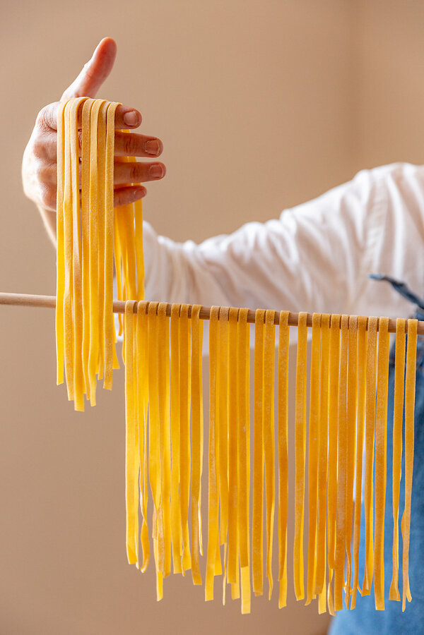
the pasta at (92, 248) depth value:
69.1cm
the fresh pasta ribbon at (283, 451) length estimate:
23.2cm
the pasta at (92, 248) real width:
6.2cm
